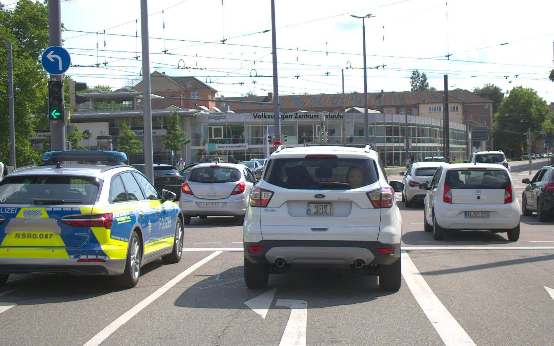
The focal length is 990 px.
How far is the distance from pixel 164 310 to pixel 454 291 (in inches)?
126

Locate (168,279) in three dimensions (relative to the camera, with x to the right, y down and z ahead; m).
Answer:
(-1.36, 1.41, 12.71)

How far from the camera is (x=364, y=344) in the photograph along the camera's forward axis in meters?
8.21

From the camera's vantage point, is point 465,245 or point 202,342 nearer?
point 202,342

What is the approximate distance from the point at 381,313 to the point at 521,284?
119 inches

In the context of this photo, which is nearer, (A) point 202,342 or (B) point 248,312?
(A) point 202,342

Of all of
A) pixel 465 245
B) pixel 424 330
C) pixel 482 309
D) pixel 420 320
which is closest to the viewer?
pixel 424 330

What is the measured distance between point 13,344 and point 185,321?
1.76 m

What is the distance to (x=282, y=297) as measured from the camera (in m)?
11.2

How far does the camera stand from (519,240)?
18.4m

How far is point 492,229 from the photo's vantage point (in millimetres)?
18095

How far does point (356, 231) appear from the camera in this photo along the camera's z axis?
1052 cm

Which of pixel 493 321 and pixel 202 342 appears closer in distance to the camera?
pixel 202 342

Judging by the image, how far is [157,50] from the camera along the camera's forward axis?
90.3ft

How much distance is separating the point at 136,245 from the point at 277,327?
287 centimetres

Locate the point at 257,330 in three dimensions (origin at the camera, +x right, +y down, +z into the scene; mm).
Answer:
(-160, 1438, 8893)

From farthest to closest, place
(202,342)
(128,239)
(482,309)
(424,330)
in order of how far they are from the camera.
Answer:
(128,239)
(482,309)
(424,330)
(202,342)

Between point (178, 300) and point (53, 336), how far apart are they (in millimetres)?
2315

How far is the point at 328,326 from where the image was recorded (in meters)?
9.21

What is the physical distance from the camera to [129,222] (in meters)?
11.1

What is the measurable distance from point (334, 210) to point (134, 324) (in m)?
2.55

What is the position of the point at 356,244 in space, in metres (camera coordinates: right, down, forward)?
(0.86, 0.79, 10.47)

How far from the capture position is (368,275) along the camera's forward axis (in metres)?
11.1
